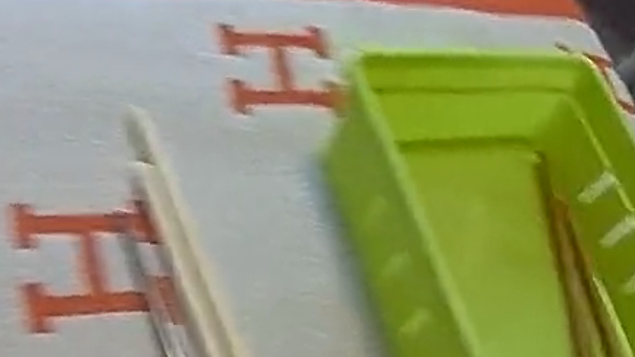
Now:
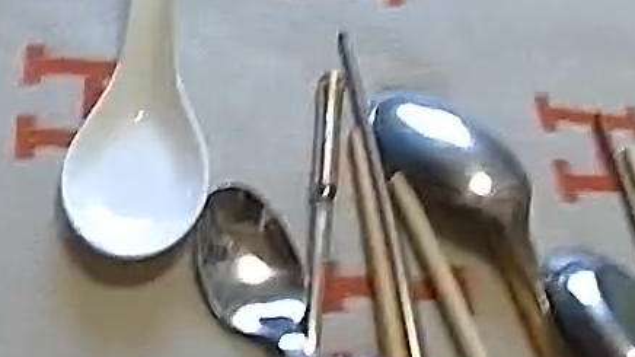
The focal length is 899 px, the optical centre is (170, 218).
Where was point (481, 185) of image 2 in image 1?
out of view
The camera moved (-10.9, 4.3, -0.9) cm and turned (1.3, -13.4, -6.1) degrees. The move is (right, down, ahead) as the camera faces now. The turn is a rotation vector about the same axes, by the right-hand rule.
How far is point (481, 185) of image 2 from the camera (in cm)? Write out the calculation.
Match in image 1: out of view, so can't triangulate
Estimated depth ≈ 25.4 cm
